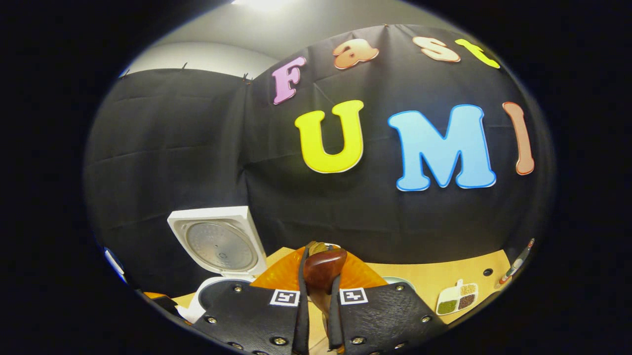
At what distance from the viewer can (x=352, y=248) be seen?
626 millimetres

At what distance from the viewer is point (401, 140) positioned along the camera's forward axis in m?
0.47

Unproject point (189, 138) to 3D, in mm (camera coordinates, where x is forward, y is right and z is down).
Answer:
(697, -774, -291)

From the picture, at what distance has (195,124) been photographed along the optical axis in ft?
2.36

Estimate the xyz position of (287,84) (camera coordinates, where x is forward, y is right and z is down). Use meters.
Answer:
(0.725, -0.164, -0.619)

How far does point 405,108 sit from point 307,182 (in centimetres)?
54.2

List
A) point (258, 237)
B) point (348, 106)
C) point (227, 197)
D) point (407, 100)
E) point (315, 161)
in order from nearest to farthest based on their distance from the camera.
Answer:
point (258, 237) → point (407, 100) → point (348, 106) → point (315, 161) → point (227, 197)

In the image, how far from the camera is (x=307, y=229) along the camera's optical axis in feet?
2.49

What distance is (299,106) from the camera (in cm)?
70.4

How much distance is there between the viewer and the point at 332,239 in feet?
2.23

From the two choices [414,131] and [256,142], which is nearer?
[414,131]

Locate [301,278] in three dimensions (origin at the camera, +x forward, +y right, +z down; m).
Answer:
(0.086, -0.010, 0.074)

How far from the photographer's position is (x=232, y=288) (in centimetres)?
5.8

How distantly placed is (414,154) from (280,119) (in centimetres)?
68.4

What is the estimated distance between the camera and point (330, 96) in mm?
599

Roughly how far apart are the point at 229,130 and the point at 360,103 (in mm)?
870

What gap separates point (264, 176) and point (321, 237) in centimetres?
50.7

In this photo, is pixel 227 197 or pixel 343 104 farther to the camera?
pixel 227 197

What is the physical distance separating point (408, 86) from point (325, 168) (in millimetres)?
515

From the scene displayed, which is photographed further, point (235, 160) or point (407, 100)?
point (235, 160)

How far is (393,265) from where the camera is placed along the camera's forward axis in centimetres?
51.8

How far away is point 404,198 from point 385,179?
0.10 meters

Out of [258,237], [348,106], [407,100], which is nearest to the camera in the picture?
[258,237]
